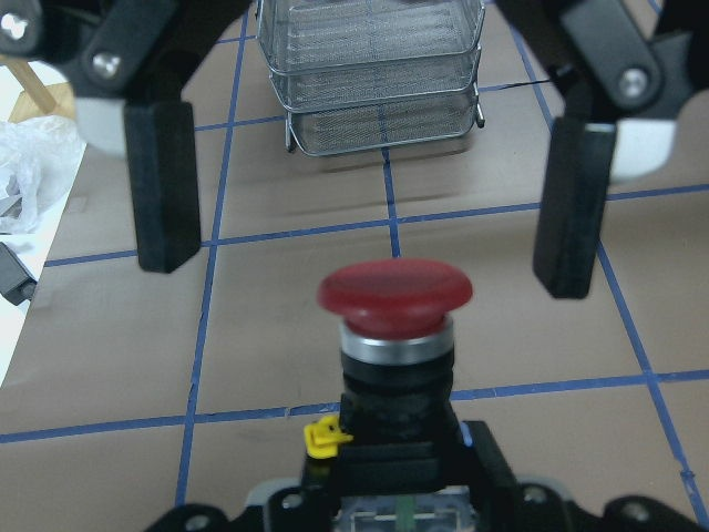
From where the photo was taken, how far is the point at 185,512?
0.343ft

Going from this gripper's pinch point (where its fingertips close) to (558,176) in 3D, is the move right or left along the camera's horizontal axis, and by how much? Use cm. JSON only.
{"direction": "right", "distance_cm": 3.3}

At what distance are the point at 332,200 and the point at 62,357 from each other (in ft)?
1.261

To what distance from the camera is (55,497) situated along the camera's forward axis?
0.516 m

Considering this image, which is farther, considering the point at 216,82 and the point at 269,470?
the point at 216,82

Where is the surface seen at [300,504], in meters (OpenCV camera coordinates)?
(-0.013, 0.052, 0.111)

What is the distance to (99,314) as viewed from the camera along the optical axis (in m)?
0.636

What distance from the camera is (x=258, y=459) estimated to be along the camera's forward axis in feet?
1.689

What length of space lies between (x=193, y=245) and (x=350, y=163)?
615mm

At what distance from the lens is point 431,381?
0.116m

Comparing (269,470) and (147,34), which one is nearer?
(147,34)

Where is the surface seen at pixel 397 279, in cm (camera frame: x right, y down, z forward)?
(0.9, 0.3, 11.7)

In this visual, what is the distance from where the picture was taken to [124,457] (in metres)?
0.531

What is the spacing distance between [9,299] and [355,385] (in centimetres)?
74.2

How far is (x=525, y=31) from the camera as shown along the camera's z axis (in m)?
0.109

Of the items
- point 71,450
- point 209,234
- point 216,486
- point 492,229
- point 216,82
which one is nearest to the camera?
point 216,486

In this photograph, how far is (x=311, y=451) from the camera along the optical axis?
0.418 feet

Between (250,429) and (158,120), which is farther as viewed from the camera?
(250,429)

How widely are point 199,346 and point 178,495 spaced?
0.161 m

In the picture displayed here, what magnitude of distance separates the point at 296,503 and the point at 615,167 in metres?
0.097

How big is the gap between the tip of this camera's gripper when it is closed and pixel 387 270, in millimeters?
69

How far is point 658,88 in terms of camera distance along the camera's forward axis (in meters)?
0.094

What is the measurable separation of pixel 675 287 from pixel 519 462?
271 millimetres

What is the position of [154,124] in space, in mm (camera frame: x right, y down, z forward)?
(-43, -29, 107)

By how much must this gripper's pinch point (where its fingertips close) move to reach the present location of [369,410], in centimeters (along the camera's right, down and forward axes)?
(-0.9, -2.5, -4.2)

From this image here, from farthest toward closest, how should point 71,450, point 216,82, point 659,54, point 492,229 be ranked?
point 216,82 → point 492,229 → point 71,450 → point 659,54

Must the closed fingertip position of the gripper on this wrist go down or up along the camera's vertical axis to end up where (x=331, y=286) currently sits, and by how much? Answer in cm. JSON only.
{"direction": "up", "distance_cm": 5.4}
